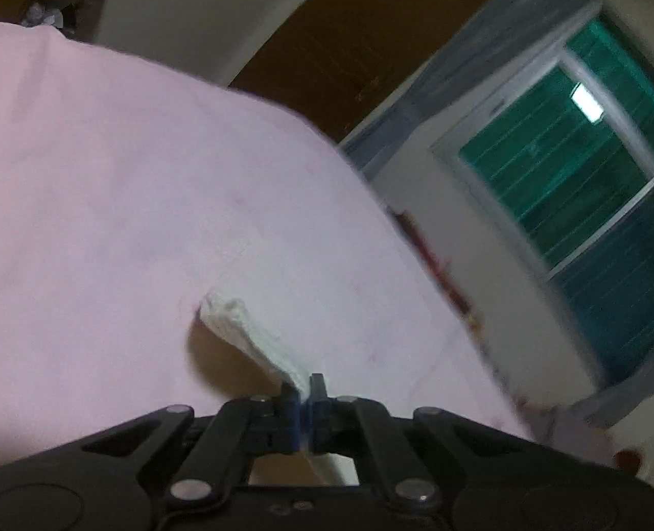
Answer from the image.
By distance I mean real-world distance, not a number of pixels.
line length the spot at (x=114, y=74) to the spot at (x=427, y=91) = 163 cm
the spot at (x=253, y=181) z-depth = 29 cm
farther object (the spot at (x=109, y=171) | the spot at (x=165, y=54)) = the spot at (x=165, y=54)
